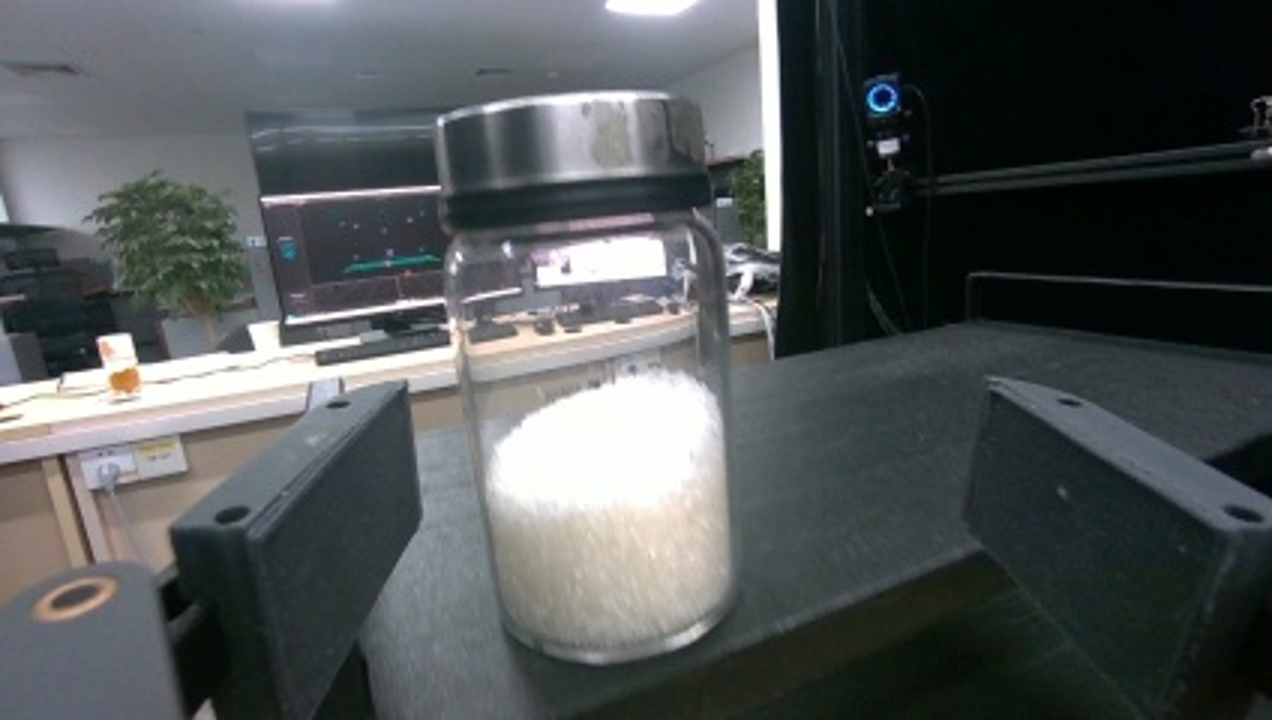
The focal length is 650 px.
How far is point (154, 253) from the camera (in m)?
3.628
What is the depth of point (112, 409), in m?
1.369
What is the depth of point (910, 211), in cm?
125.9
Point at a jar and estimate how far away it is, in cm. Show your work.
Location: (646, 577)
Endpoints: (571, 98), (614, 660)
Apparent span = sqrt((614 - 571)^2 + (660 - 98)^2) = 564 px
Physical span: about 11.7 cm
Distance = focal length * physical span / apparent span = 650 * 11.7 / 564 = 13.5 cm
